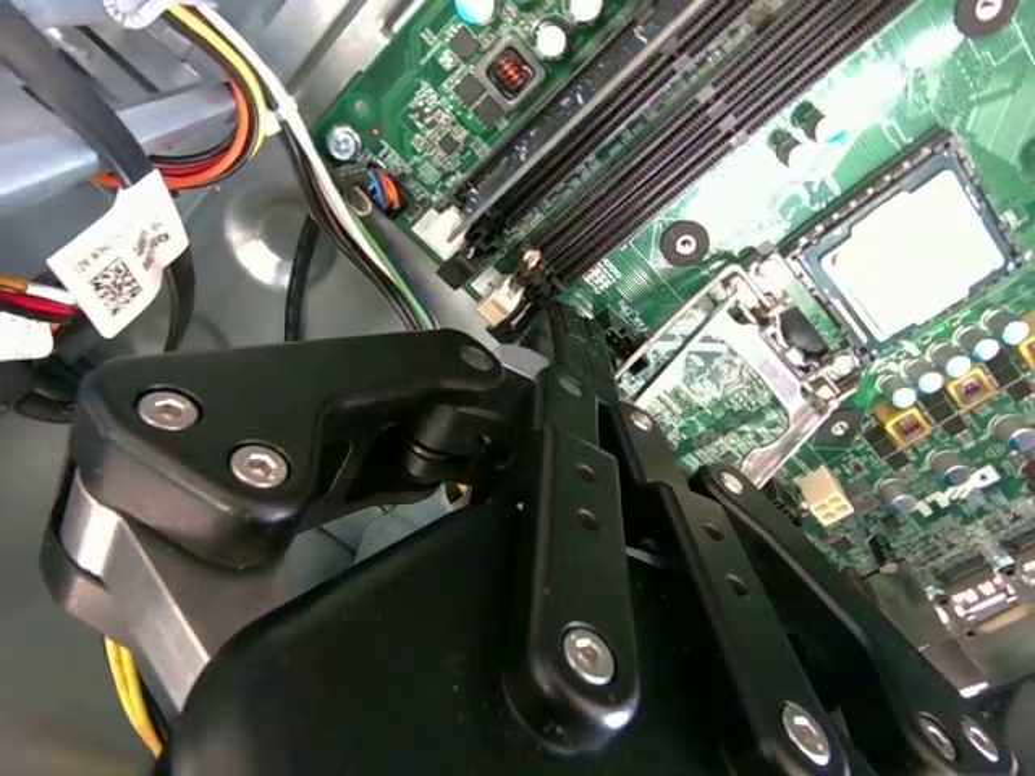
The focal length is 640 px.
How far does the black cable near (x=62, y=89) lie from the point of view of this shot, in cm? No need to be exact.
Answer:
8cm
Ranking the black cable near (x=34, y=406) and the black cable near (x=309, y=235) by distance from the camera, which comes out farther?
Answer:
The black cable near (x=309, y=235)
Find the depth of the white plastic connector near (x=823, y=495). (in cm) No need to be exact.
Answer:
19cm
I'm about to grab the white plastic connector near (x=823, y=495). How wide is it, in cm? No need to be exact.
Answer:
1cm
